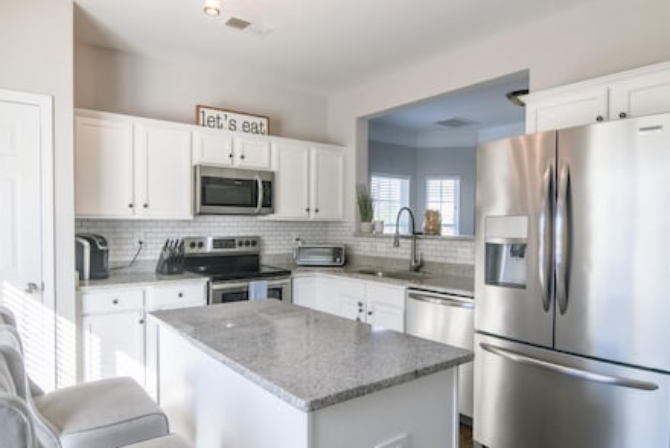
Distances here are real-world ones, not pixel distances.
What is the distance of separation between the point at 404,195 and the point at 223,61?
4.47 metres

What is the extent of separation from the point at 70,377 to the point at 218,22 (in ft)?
8.37

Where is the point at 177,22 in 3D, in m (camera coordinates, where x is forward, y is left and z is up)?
(3.10, 1.09, 1.38)

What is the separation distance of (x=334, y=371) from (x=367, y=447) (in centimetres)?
22

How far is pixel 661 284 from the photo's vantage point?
77.0 inches

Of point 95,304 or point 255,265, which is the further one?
point 255,265

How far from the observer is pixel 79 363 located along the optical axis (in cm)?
286

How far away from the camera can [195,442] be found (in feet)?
5.61

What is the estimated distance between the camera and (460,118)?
646 centimetres

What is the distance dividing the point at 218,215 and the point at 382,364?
2937 mm

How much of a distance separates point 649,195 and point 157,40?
3.28m

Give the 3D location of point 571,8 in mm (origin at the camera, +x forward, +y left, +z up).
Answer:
(3008, -1493, 1363)

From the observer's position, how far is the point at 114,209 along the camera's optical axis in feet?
10.7

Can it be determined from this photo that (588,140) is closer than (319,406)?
No

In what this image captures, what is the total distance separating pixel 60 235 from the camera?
2.74 metres

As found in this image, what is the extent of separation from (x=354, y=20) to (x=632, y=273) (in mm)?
2242

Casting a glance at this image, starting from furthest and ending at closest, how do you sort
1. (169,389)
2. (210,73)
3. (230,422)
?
(210,73), (169,389), (230,422)

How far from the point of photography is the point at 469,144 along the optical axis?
7.58 m

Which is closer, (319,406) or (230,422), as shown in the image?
(319,406)

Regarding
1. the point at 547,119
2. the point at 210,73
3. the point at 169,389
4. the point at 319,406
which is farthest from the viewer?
the point at 210,73

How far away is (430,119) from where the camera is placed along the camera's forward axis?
6583mm

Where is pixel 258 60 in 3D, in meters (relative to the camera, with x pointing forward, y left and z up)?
(3.85, 0.66, 1.38)

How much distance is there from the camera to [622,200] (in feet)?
6.77
